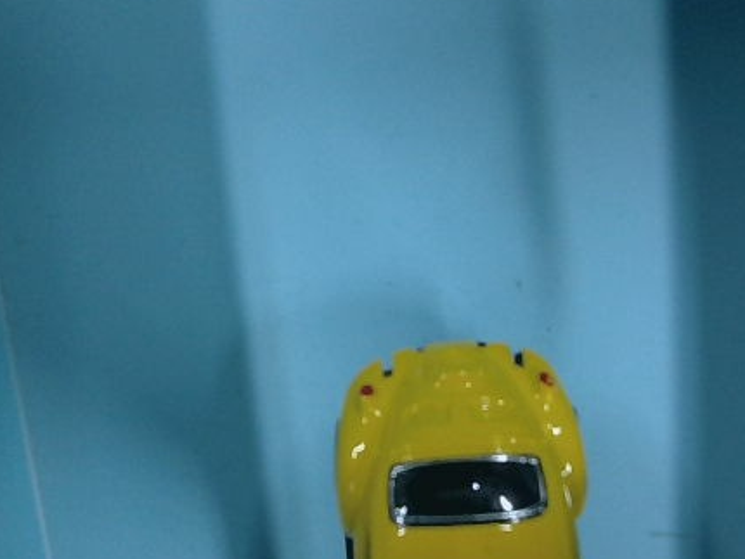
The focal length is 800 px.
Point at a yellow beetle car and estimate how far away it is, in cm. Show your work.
Position in the image: (461, 468)
Edges: (350, 549), (575, 544)
Size in pixels = √((575 − 350)² + (549 − 544)²) = 225 px
Physical size ≈ 4.0 cm
Depth = focal length × physical size / size in pixels = 800 × 4.0 / 225 = 14.2 cm
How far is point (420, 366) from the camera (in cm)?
15.6
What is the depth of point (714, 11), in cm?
16.4
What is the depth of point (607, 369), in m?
0.182
